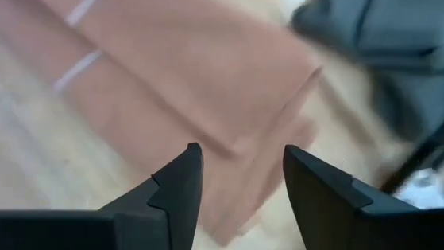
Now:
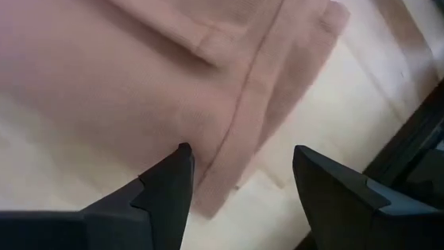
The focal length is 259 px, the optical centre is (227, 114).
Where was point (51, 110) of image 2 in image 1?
[142, 172]
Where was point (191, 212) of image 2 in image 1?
[212, 247]
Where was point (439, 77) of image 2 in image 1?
[391, 170]
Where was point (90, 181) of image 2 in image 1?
hidden
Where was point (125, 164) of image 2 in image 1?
hidden
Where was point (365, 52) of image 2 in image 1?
[333, 151]
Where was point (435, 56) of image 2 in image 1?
[387, 155]
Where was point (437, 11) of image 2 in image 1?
[384, 126]
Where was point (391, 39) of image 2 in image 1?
[352, 142]
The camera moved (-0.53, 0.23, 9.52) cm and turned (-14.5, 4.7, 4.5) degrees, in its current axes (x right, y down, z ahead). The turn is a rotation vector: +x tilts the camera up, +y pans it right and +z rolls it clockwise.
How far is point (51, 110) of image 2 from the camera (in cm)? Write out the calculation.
Match in image 1: (142, 172)
Lens distortion: small
Without the rotation = (142, 172) rotated by (14.5, -4.7, -4.5) degrees = (123, 114)
Shift in x = 123 - 51 = 72 px
Pixels from centre = 123 - 227 = -104 px
Depth = (focal length * move right - pixels from centre * move ahead) / shift = (259 * (-0.53) - (-104) * 9.52) / 72 = (-137.27 - (-990.08)) / 72 = 852.81 / 72 = 11.8 cm
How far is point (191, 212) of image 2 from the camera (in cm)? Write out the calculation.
Match in image 1: (212, 247)
Lens distortion: small
Without the rotation = (212, 247) rotated by (14.5, -4.7, -4.5) degrees = (200, 174)
Shift in y = 174 - 212 = -38 px
Pixels from centre = 174 - 114 = 60 px
Depth = (focal length * move down - pixels from centre * move ahead) / shift = (259 * 0.23 - 60 * 9.52) / (-38) = (59.57 - 571.2) / (-38) = -511.63 / (-38) = 13.5 cm
